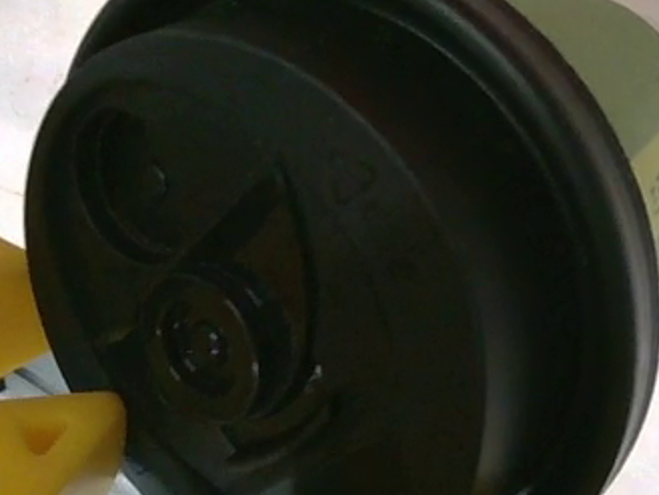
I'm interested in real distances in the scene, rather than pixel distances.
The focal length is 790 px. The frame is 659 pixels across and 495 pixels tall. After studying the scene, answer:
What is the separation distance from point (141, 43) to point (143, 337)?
0.04 meters

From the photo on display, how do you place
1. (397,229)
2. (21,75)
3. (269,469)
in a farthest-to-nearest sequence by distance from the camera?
1. (21,75)
2. (269,469)
3. (397,229)

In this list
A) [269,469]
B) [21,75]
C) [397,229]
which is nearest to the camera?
[397,229]

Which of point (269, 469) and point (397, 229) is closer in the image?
point (397, 229)

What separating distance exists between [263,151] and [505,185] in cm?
2.5

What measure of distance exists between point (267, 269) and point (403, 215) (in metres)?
0.02

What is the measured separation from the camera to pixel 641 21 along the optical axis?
16.5 cm

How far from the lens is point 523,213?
0.253 feet

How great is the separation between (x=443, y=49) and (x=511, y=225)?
0.77 inches

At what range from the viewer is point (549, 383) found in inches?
3.25

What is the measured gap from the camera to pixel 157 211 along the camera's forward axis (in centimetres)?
9.6

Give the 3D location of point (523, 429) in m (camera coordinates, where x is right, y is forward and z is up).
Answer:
(0.021, 0.082, -0.019)

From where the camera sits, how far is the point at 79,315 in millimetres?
110

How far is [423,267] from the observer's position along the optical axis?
7.4 cm

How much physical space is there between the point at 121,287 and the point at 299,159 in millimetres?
37

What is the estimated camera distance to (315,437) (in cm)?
8.9

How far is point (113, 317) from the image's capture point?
4.18 inches

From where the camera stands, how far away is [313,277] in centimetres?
8.2

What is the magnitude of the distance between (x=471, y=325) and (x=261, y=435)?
3.4 cm

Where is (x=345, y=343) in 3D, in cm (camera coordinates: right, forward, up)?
(0.2, 8.3, -1.0)

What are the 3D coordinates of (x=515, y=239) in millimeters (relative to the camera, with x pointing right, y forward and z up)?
(18, 76, 1)

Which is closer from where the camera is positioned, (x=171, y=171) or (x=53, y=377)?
(x=171, y=171)
